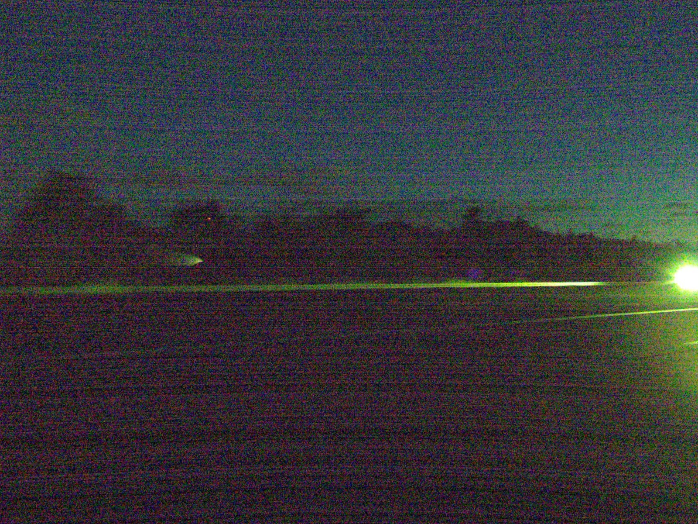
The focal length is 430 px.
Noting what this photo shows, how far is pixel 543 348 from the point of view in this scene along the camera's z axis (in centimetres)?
770

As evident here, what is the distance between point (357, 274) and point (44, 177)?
6262cm

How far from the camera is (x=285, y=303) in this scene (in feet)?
34.6

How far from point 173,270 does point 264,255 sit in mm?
6901

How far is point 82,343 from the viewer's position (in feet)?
24.7

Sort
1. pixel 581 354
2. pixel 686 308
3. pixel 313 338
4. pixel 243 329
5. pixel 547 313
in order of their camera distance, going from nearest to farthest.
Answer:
pixel 581 354 → pixel 313 338 → pixel 243 329 → pixel 547 313 → pixel 686 308

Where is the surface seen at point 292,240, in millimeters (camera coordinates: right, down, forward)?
(-4301, -1589, 33197)

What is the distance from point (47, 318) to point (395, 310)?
7971 mm

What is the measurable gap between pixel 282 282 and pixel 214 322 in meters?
22.7

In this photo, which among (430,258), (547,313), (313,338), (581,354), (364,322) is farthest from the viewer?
(430,258)

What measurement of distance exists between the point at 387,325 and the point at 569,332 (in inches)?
162

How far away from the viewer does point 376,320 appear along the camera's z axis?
11.4m

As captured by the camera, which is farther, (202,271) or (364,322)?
(202,271)

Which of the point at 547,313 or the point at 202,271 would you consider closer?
the point at 547,313

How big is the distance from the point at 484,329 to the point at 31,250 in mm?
31520

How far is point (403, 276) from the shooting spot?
128 ft

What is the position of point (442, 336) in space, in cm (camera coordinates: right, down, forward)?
(192, 148, 874)

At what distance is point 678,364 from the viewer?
257 inches

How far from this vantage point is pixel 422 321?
1112 centimetres

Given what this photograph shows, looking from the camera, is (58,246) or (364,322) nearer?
(364,322)

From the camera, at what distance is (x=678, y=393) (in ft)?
16.5

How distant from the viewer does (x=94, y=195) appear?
72.7 meters

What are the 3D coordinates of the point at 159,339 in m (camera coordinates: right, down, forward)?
(-3.52, 1.39, 8.06)
